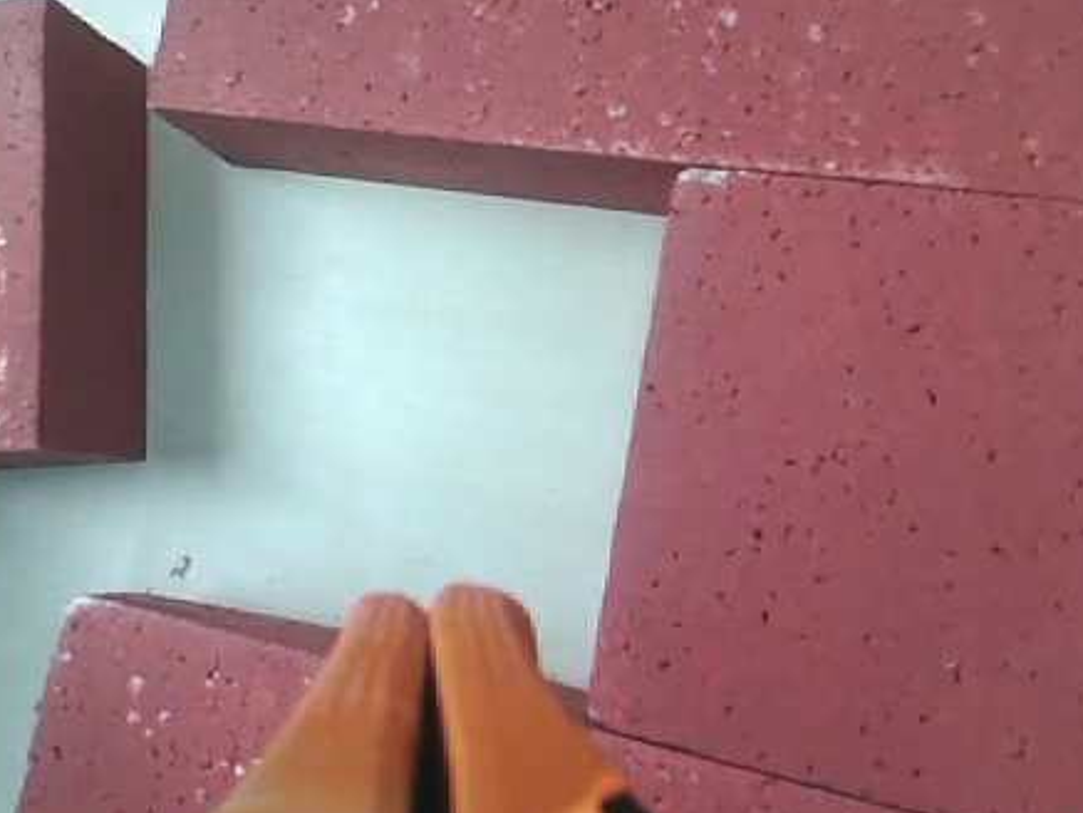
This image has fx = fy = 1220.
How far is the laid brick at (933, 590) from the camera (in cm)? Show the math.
Actual size: about 11.8 cm
Edge pixels: (912, 810), (973, 193)
Apparent size = sqrt((973 - 912)^2 + (810 - 193)^2) = 620 px
Distance from the camera = focal length * actual size / apparent size = 1220 * 11.8 / 620 = 23.2 cm
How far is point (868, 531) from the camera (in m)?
0.24
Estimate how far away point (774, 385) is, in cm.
24.7
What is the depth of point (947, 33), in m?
0.25
